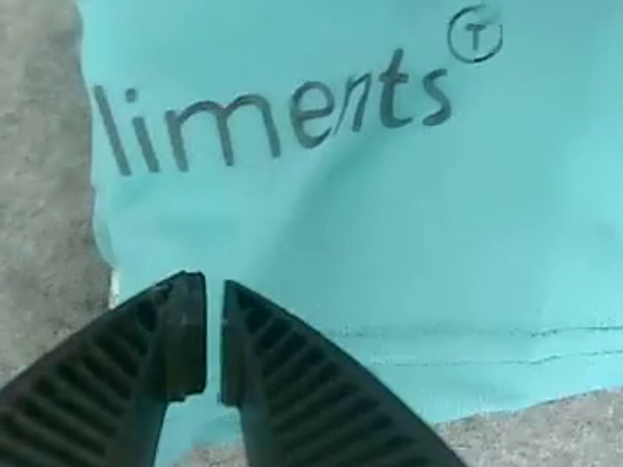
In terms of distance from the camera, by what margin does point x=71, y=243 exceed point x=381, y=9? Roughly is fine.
3 centimetres

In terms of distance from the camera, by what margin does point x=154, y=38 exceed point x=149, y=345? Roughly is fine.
4 centimetres

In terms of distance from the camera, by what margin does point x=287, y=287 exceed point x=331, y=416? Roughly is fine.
7 centimetres

